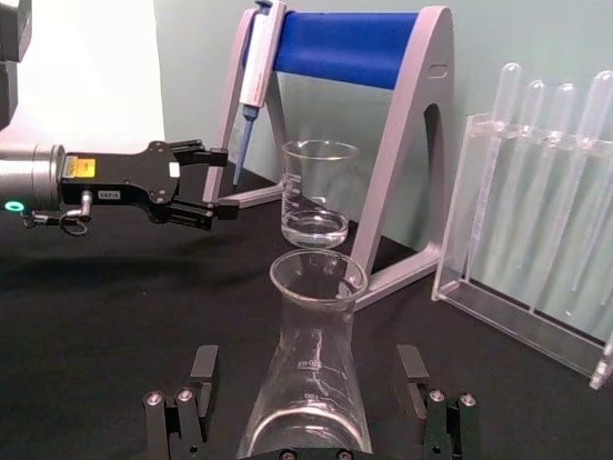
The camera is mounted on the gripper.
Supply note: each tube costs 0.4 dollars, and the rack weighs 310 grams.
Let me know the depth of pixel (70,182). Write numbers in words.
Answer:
Thirty-five centimetres.
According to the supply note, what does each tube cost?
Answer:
0.4 dollars
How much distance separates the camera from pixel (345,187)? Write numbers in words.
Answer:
Fifty-three centimetres.
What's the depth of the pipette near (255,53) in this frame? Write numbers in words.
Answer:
Fifty centimetres.
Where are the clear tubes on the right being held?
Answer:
They are standing upright in a clear rack.
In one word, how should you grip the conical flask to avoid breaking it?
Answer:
Gently
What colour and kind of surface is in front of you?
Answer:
A flat black surface
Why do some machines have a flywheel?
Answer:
A flywheel stores rotational energy and helps keep the machine's speed steady.
